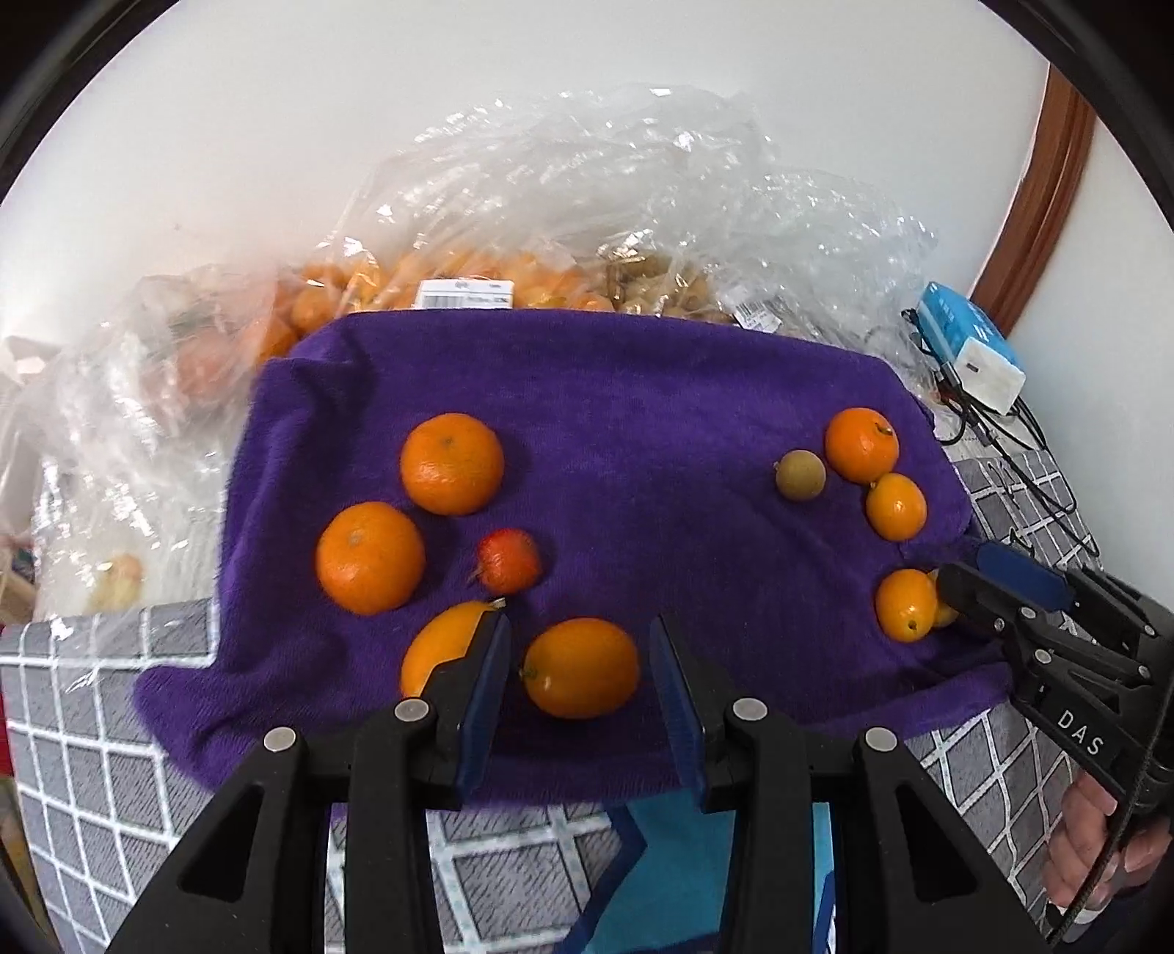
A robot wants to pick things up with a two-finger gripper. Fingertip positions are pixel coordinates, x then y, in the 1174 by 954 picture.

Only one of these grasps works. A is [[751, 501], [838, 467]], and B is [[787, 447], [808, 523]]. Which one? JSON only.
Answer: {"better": "B", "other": "blocked"}

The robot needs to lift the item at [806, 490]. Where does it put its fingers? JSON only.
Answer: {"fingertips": [[759, 453], [831, 513]]}

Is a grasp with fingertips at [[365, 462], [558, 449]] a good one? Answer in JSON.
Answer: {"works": true}

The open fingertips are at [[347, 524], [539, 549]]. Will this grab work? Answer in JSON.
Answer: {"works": false, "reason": "slips"}

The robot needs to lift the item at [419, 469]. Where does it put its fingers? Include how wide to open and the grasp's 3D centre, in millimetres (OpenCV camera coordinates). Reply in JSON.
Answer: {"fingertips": [[369, 474], [552, 484]], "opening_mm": 78, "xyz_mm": [-50, -12, 180]}

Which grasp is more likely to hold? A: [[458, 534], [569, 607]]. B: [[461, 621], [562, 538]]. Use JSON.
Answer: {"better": "B", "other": "blocked"}

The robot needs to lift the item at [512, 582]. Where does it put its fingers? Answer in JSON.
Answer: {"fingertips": [[446, 643], [564, 509]]}

